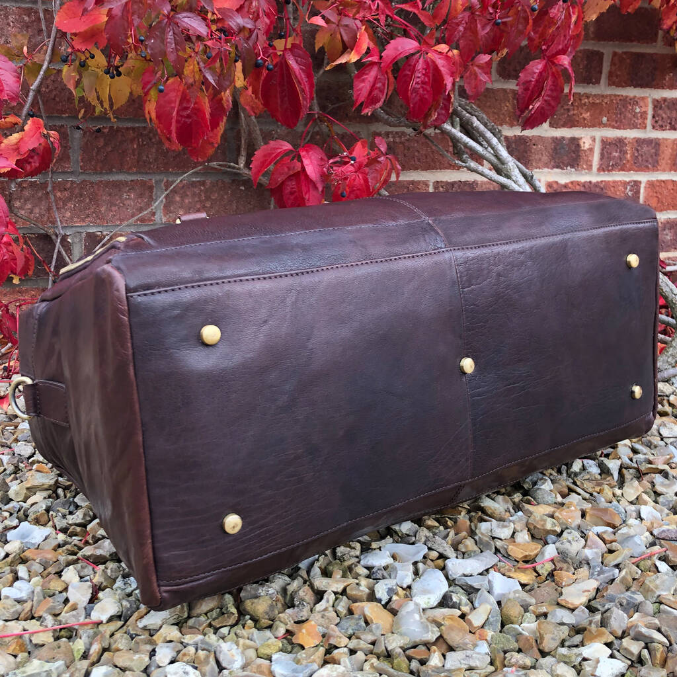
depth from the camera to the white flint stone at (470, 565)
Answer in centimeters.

about 103.3 cm

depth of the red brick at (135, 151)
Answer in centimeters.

about 150.2 cm

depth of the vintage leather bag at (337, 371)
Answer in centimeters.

about 94.9 cm

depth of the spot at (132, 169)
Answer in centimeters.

about 150.7 cm

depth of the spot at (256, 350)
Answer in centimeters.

about 91.0 cm

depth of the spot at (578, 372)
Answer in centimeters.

about 111.3 cm

